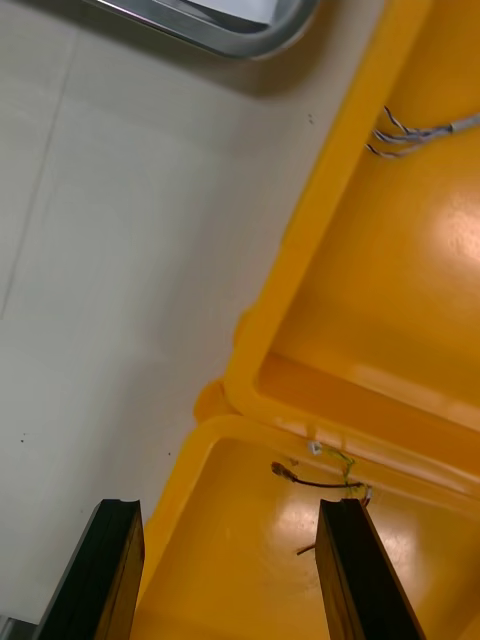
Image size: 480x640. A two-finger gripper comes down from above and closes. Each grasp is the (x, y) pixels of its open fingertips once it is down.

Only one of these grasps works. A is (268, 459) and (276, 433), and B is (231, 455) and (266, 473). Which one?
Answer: A

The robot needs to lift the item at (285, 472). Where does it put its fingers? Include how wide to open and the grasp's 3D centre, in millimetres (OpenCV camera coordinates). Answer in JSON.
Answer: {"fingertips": [[261, 443], [296, 462]], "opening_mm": 30, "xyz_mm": [34, 94, 278]}

